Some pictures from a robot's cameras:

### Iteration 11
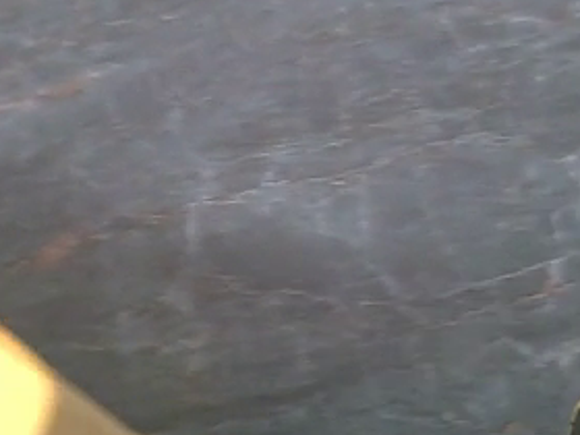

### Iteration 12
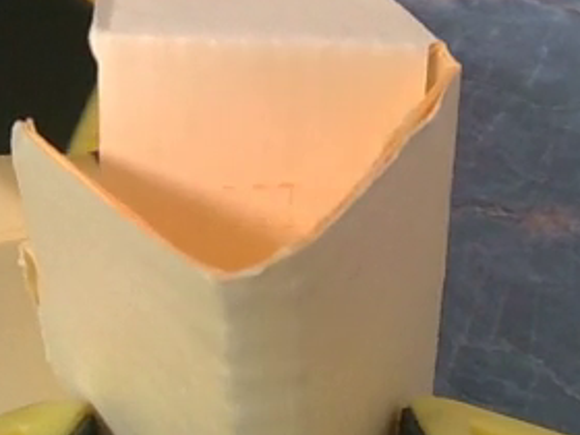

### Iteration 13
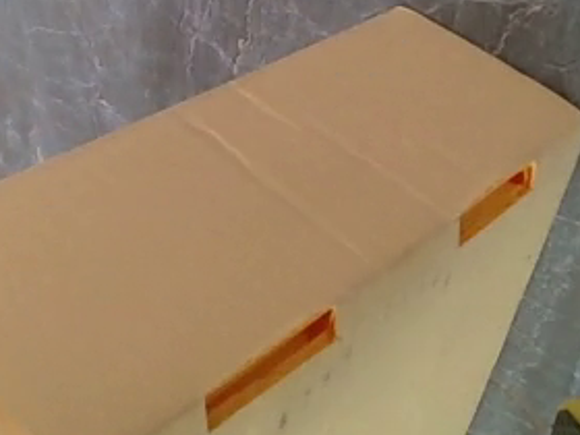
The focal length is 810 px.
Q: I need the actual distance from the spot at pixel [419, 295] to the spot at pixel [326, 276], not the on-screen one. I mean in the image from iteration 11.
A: about 3.4 centimetres
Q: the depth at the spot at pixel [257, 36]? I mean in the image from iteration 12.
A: about 8.0 centimetres
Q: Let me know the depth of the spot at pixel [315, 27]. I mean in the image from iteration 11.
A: about 37.4 centimetres
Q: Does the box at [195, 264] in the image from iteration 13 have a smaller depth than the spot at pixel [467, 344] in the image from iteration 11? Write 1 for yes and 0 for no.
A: 1
